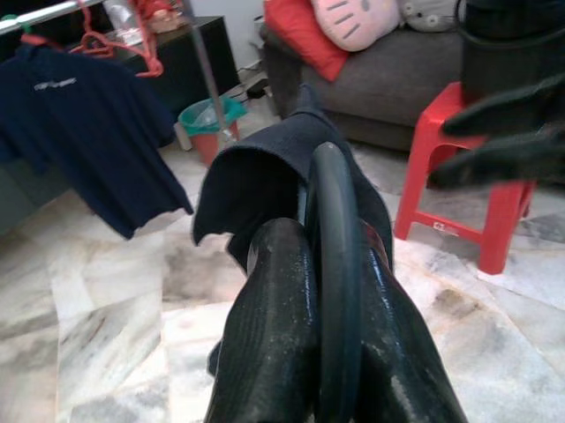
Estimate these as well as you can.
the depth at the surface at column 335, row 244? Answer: 61 mm
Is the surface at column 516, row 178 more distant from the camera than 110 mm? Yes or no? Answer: Yes
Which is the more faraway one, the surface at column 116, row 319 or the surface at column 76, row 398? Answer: The surface at column 116, row 319
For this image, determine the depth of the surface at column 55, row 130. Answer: 905 mm
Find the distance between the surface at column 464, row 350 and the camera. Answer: 899 mm
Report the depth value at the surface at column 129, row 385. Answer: 964 mm
